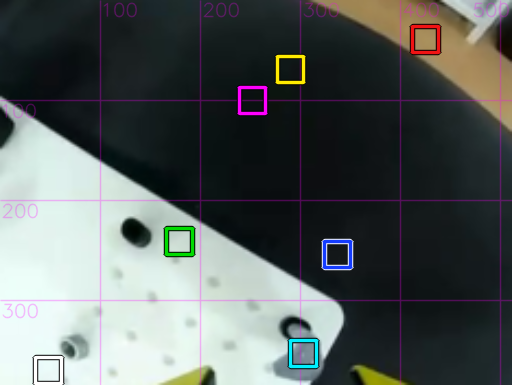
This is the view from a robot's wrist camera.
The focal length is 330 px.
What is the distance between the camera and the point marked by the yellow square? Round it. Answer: 19 centimeters
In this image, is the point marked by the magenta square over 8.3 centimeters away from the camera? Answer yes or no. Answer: Yes
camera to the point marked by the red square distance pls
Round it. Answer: 124 centimeters
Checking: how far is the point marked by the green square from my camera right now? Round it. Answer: 14 centimeters
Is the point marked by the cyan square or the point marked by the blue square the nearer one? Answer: The point marked by the cyan square
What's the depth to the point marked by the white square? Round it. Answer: 12 centimeters
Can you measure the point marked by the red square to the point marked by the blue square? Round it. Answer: 150 centimeters
